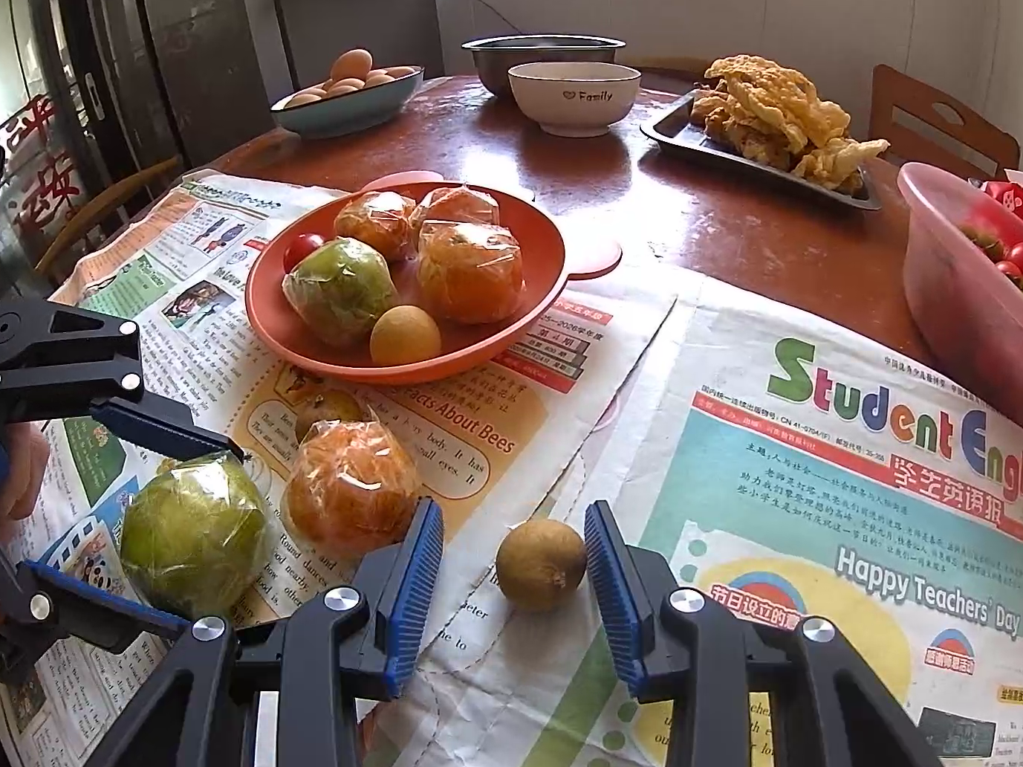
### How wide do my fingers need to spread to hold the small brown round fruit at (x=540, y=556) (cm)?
About 2.2 cm across.

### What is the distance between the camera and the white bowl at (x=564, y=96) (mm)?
It's about 294 mm away.

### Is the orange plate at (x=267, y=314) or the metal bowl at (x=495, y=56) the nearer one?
That would be the orange plate.

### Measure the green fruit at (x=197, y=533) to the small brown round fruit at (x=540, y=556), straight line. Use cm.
approx 9.1 cm

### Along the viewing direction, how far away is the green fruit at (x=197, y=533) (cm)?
I'd say 9.7 cm.

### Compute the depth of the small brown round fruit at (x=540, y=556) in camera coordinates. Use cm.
It's about 10.3 cm away.

